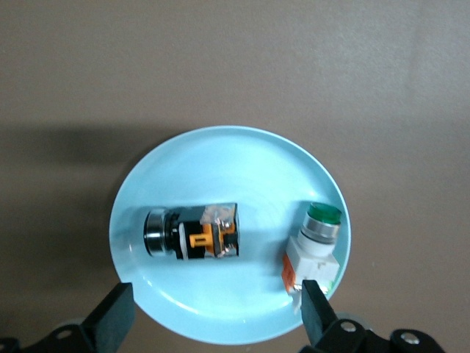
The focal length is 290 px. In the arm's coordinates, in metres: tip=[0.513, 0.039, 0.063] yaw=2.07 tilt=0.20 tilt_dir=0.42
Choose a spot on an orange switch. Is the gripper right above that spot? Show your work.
Orange switch: pixel (192, 232)
Spot straight below the gripper: (223, 253)
Gap right in the image ≈ -0.020 m
Gap up in the image ≈ 0.015 m
Image right, in the arm's axes = (cos(yaw), sin(yaw)) = (cos(2.07), sin(2.07)) = (-0.479, 0.878)
Image up, in the arm's axes = (-sin(yaw), cos(yaw)) = (-0.878, -0.479)
Move = gap right × image right + gap up × image up = -0.020 × (-0.479, 0.878) + 0.015 × (-0.878, -0.479) = (-0.004, -0.025) m
New position = tip + move = (0.513, 0.039) + (-0.004, -0.025) = (0.509, 0.014) m
Distance to move = √((-0.004)² + (-0.025)²) = 0.025 m
Lined up (within 0.02 m)? 0.025 ≥ 0.02, so no
